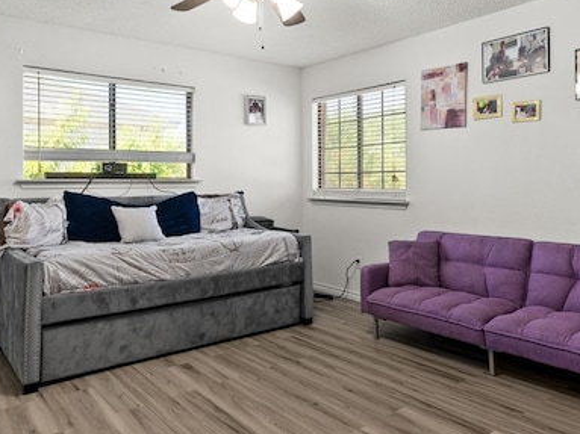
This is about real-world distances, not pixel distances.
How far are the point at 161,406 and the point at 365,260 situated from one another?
8.93 feet

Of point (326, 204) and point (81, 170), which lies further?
point (326, 204)

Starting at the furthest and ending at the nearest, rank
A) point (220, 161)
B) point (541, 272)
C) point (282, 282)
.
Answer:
point (220, 161) → point (282, 282) → point (541, 272)

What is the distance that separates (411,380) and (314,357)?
664 mm

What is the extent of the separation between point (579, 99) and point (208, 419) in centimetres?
310

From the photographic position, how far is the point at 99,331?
299cm

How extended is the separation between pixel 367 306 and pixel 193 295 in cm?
130

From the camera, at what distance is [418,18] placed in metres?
3.88

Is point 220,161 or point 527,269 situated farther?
point 220,161

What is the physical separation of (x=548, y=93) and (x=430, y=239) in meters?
1.35

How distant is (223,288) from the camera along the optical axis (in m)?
3.60

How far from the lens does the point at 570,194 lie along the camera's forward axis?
11.4 feet

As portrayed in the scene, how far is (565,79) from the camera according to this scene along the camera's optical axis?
11.3 ft

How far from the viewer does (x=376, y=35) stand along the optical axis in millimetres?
4301

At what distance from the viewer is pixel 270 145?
17.2 feet

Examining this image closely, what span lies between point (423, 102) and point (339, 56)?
1.15 m

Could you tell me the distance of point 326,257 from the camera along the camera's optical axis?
528 cm

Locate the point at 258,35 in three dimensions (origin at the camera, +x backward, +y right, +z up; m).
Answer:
(-4.16, -0.28, 1.59)

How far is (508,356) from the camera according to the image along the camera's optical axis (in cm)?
349

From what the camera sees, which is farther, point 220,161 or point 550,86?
point 220,161

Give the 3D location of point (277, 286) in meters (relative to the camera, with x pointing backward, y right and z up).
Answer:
(-3.98, -0.11, -0.56)

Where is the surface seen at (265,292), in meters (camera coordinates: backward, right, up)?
(-3.87, -0.20, -0.59)

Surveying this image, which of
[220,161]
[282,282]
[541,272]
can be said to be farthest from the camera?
[220,161]
